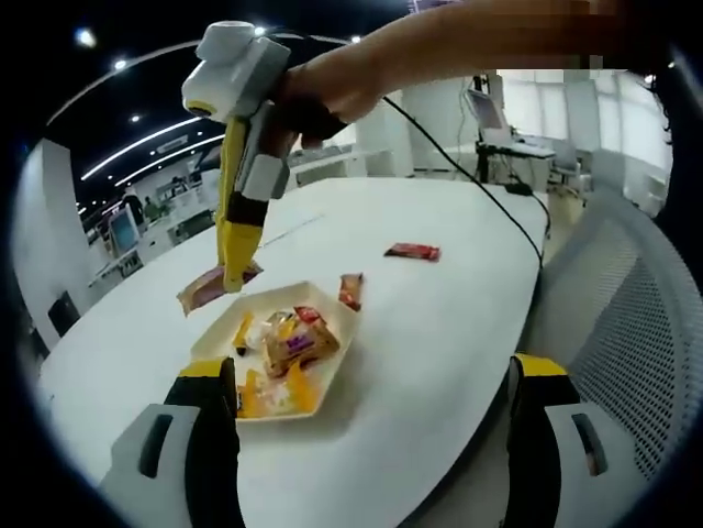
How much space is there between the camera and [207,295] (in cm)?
16.0

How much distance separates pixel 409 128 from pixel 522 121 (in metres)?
2.444

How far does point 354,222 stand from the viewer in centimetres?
58.9

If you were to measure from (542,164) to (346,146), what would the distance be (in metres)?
3.743

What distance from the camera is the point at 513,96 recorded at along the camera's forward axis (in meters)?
2.848

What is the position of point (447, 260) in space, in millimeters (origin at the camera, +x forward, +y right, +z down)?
(368, 133, -3)

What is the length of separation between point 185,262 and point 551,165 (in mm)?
4800

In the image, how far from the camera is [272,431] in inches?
6.29

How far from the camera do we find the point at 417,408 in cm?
17.0

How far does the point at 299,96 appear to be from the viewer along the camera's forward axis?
4.97 inches

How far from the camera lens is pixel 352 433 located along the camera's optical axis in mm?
157

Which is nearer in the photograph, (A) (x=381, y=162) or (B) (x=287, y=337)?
(B) (x=287, y=337)

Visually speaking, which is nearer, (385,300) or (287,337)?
(287,337)

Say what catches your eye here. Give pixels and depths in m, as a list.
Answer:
- reddish packet [207, 288]: 0.159 m

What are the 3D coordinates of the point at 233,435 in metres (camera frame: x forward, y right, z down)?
(0.062, -0.054, 0.070)

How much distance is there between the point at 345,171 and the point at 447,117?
8.872ft

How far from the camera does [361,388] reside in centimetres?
19.8

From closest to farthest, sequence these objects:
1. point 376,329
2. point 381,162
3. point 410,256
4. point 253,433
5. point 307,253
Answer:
point 253,433 → point 376,329 → point 410,256 → point 307,253 → point 381,162
